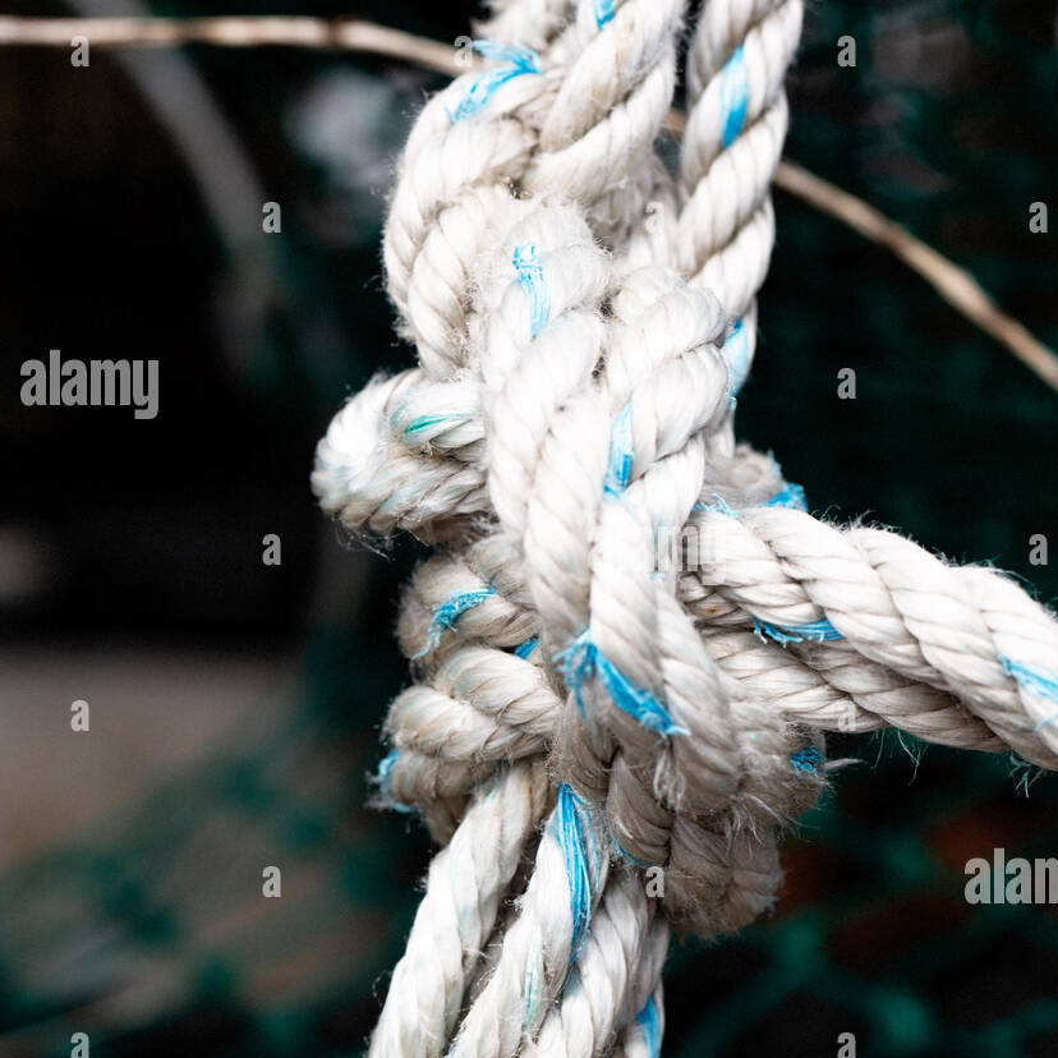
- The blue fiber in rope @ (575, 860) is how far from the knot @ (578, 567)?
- Somewhere around 0.056 metres.
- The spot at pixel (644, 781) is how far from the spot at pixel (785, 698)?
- Somewhere around 0.027 metres.
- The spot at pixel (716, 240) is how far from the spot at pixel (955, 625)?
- Somewhere around 0.093 metres.
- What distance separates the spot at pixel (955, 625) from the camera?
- Around 0.324 metres.
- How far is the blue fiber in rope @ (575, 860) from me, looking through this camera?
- Its depth is about 0.348 metres.
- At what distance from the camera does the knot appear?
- Maybe 0.319 metres.
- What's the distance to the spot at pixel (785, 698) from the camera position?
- That's 0.338 metres.
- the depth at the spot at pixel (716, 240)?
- About 0.375 metres from the camera.
